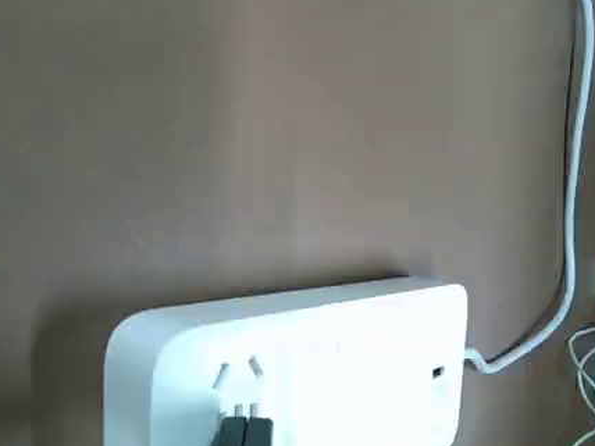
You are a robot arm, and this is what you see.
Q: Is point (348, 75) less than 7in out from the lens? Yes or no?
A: no
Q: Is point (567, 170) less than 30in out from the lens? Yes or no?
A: yes
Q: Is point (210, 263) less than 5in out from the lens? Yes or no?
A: no
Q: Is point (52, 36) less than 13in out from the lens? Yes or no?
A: yes
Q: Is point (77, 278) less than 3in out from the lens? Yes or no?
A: no
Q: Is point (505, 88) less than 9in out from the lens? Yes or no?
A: no
